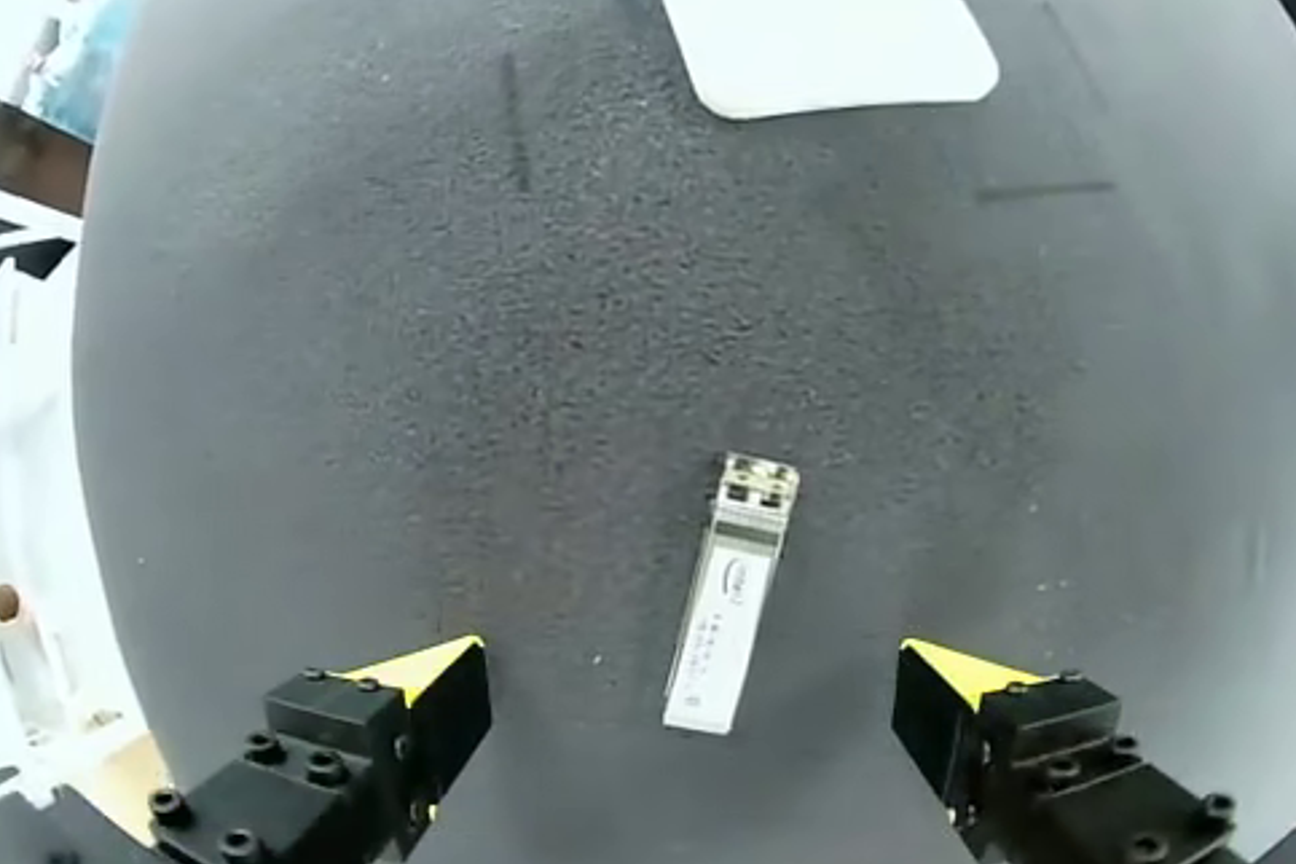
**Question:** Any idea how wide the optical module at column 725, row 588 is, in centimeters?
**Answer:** approx. 1.4 centimeters

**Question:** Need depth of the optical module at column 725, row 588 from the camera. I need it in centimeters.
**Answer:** approx. 10.5 centimeters

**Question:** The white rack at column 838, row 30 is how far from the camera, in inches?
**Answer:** approx. 4.3 inches

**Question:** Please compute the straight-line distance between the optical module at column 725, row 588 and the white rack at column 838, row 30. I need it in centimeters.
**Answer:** approx. 13.2 centimeters

